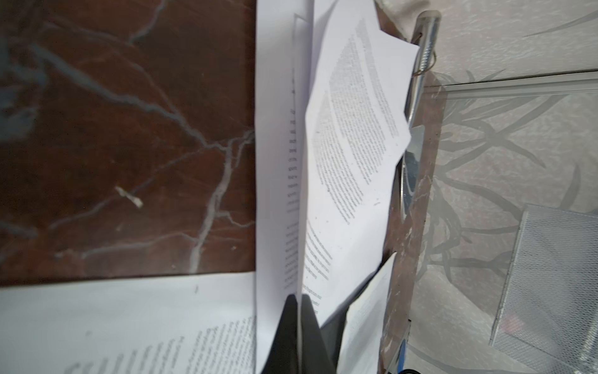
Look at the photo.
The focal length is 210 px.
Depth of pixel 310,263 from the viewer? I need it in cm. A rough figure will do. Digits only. 20
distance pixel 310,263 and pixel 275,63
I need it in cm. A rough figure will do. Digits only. 16
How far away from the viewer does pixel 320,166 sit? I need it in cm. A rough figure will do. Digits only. 18
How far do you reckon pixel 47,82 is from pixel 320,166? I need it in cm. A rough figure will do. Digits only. 15
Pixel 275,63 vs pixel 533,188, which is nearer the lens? pixel 275,63
